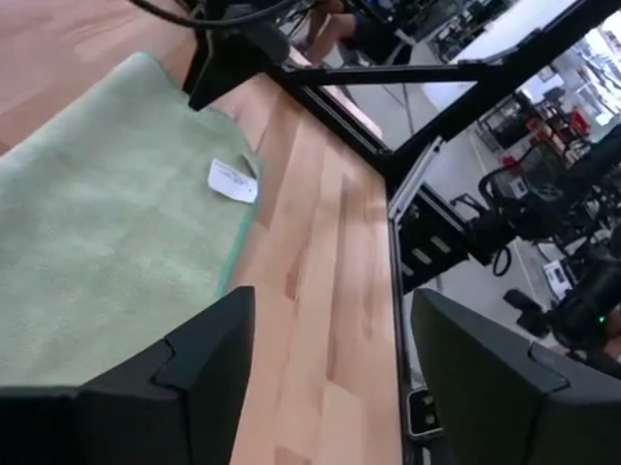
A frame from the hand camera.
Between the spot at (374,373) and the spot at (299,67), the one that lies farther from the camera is the spot at (299,67).
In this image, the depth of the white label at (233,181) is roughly four hundred twenty-six millimetres.
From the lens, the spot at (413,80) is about six hundred thirteen millimetres away.
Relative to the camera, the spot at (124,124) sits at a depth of three hundred sixty-five millimetres.
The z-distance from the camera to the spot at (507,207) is seven hundred sixty-four millimetres.
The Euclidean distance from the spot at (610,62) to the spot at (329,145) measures five thousand three hundred thirteen millimetres.
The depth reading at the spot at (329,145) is six hundred forty-two millimetres.
